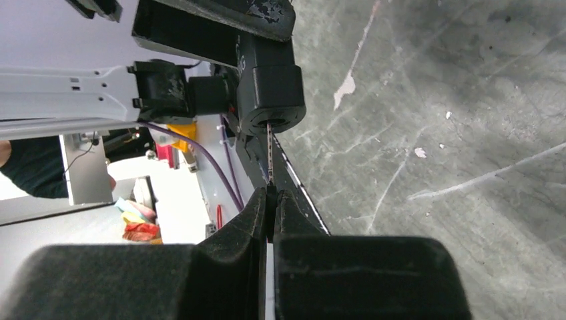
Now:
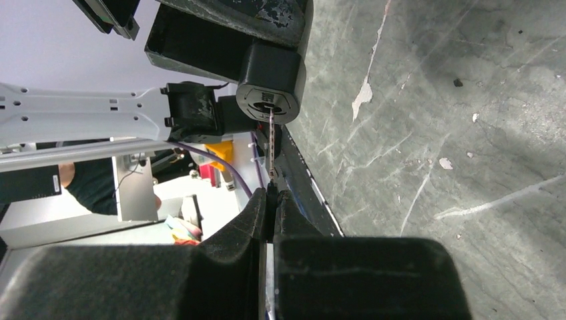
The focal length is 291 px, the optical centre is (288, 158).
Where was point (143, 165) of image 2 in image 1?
[96, 144]
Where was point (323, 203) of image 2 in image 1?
[298, 185]
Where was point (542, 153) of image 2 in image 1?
[499, 147]
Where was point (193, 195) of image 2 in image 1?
[146, 176]
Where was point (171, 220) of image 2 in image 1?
[123, 202]
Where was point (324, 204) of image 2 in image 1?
[300, 186]
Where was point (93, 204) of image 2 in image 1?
[36, 187]
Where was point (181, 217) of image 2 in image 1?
[134, 199]
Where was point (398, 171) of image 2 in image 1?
[376, 157]
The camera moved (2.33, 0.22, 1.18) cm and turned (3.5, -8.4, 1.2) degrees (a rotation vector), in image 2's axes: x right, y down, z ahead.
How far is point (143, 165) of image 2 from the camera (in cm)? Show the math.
Match in image 1: (96, 144)
Lens distortion: small
Corrected for the turn = (96, 144) rotated by (-3.5, 8.4, -1.2) degrees = (152, 165)
Parallax in x = 152 − 143 = 9 px, too small to triangulate
Estimated depth ≈ 104.2 cm
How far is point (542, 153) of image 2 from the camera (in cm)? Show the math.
Match in image 1: (499, 147)
Lens distortion: small
Corrected for the turn = (499, 147) rotated by (-3.5, 8.4, -1.2) degrees = (572, 159)
Parallax in x = 572 − 542 = 30 px
Pixels from centre = 572 − 288 = 284 px
Depth = (focal length × move right − pixels from centre × move ahead) ÷ parallax = (291 × 2.33 − 284 × 1.18) ÷ 30 = (678.03 − 335.12) ÷ 30 = 342.91 ÷ 30 = 11.4 cm
